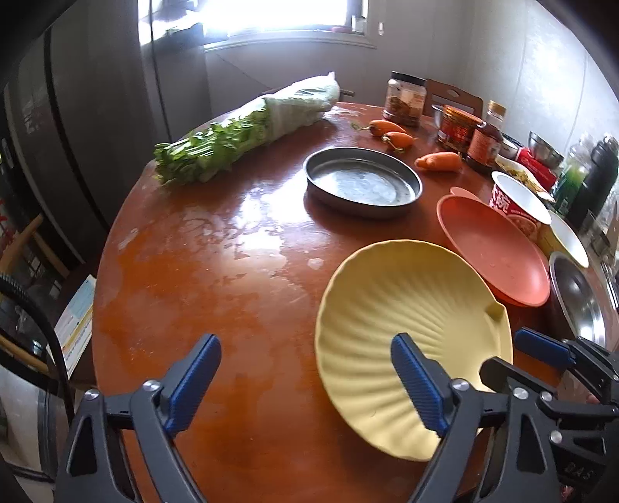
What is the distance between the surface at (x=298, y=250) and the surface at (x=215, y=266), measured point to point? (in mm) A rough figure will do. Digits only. 71
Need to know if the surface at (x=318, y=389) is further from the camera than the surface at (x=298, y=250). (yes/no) No.
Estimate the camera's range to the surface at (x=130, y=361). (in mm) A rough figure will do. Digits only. 129
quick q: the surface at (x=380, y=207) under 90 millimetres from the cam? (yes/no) No.
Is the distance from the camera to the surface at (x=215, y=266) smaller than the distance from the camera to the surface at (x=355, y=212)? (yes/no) Yes.
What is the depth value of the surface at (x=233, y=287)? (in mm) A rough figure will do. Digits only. 174
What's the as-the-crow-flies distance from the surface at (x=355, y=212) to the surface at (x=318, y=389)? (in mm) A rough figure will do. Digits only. 158
